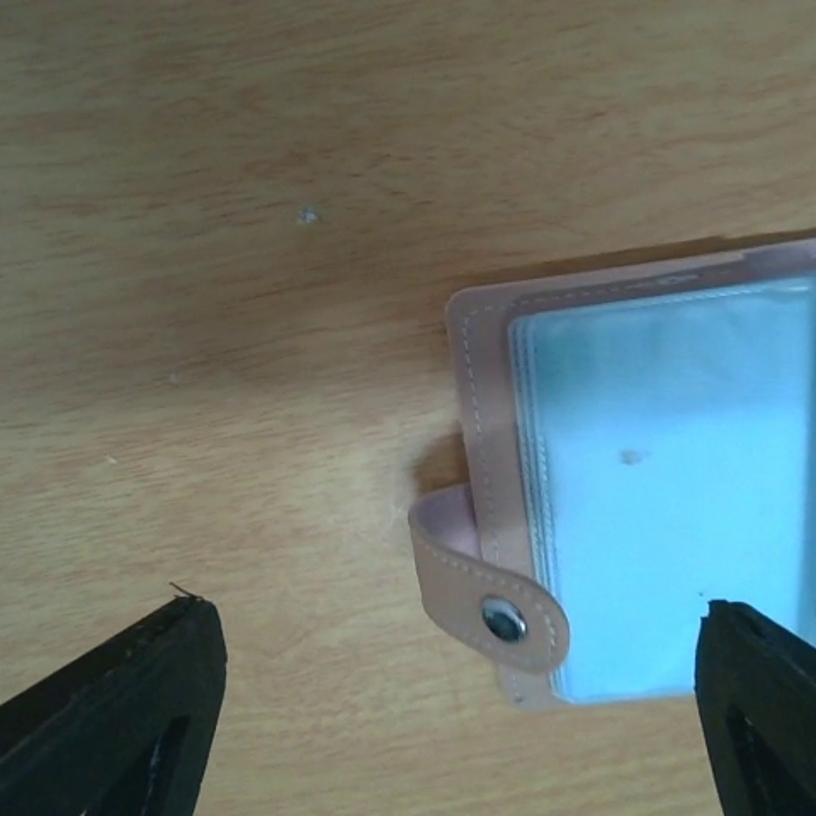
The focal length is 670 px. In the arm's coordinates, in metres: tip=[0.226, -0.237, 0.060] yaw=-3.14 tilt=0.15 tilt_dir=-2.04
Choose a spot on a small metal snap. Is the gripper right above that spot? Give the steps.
Small metal snap: pixel (504, 619)
Going straight down, the gripper lands at: (450, 539)
Error right in the image ≈ 0.009 m
Error up in the image ≈ -0.011 m
Image right, in the arm's axes = (cos(yaw), sin(yaw)) = (cos(-3.14), sin(-3.14)) = (-1.000, -0.002)
Image up, in the arm's axes = (-sin(yaw), cos(yaw)) = (0.002, -1.000)
Move = error right * image right + error up * image up = 0.009 * (-1.000, -0.002) + (-0.011) * (0.002, -1.000) = (-0.009, 0.011) m
Target = tip + move = (0.226, -0.237) + (-0.009, 0.011) = (0.217, -0.226) m
Distance to move = sqrt((-0.009)^2 + 0.011^2) = 0.014 m
Lined up (within 0.02 m)? 0.014 < 0.02, so yes
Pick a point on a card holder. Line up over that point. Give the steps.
Card holder: pixel (682, 424)
Going straight down, the gripper lands at: (450, 539)
Error right in the image ≈ 0.050 m
Error up in the image ≈ 0.014 m
Image right, in the arm's axes = (cos(yaw), sin(yaw)) = (cos(-3.14), sin(-3.14)) = (-1.000, -0.002)
Image up, in the arm's axes = (-sin(yaw), cos(yaw)) = (0.002, -1.000)
Move = error right * image right + error up * image up = 0.050 * (-1.000, -0.002) + 0.014 * (0.002, -1.000) = (-0.050, -0.014) m
Target = tip + move = (0.226, -0.237) + (-0.050, -0.014) = (0.176, -0.251) m
Distance to move = sqrt((-0.050)^2 + (-0.014)^2) = 0.052 m
Already lined up (within 0.02 m)? 0.052 >= 0.02, so no
